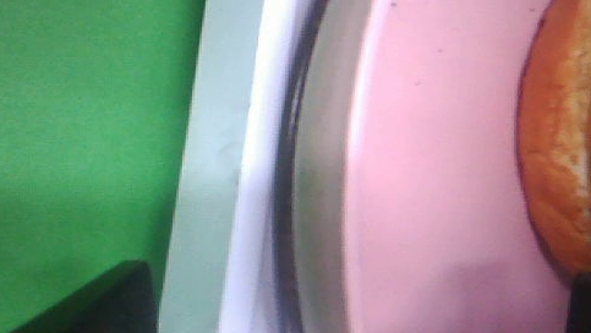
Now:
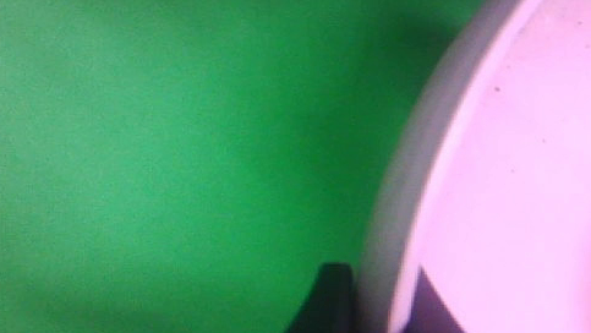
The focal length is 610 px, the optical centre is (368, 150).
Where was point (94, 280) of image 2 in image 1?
out of view
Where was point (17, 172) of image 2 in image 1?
out of view
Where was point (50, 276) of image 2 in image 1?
out of view
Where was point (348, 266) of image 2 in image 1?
on the gripper
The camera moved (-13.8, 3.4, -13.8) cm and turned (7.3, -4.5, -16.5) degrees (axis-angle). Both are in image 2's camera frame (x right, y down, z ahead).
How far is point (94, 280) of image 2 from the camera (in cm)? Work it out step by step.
Match in image 1: out of view, so can't triangulate
Estimated depth ≈ 17.5 cm
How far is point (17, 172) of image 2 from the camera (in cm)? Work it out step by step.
Match in image 1: out of view, so can't triangulate
Estimated depth ≈ 15.8 cm
